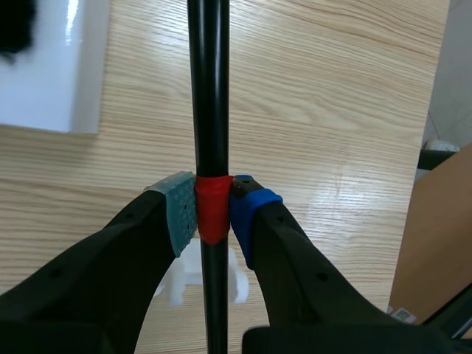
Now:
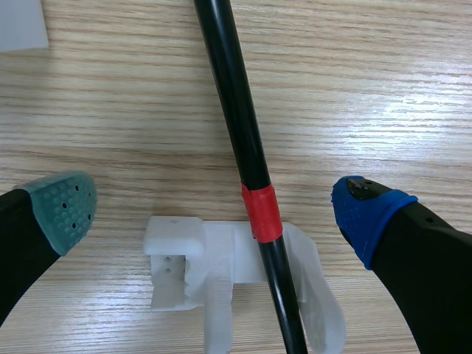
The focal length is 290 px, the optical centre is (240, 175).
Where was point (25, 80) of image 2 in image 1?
[78, 148]
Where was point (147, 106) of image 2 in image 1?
[141, 165]
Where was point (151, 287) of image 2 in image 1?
hidden
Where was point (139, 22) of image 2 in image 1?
[144, 125]
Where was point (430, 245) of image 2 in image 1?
on the gripper
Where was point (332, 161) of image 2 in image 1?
hidden
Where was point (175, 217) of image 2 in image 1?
hidden
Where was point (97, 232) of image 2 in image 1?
hidden
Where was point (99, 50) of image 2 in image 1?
[121, 136]
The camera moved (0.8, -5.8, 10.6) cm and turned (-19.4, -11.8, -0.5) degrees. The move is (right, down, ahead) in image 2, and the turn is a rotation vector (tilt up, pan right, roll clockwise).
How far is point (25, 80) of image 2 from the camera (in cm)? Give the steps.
Same point in image 1: (78, 148)
Lens distortion: small
Without the rotation = (78, 148) rotated by (19.4, 11.8, 0.5) degrees = (140, 48)
Shift in x = 140 - 25 = 115 px
Pixels from centre = 140 - 240 = -100 px
Depth = (focal length · move right - pixels from centre · move ahead) / shift = (290 · 0.8 - (-100) · 10.6) / 115 = (232 - (-1060)) / 115 = 1292 / 115 = 11.2 cm
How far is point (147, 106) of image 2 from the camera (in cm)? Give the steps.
Same point in image 1: (141, 165)
Lens distortion: small
Without the rotation = (141, 165) rotated by (19.4, 11.8, 0.5) degrees = (201, 64)
Shift in x = 201 - 147 = 54 px
Pixels from centre = 201 - 240 = -39 px
Depth = (focal length · move right - pixels from centre · move ahead) / shift = (290 · 0.8 - (-39) · 10.6) / 54 = (232 - (-413.4)) / 54 = 645.4 / 54 = 12.0 cm
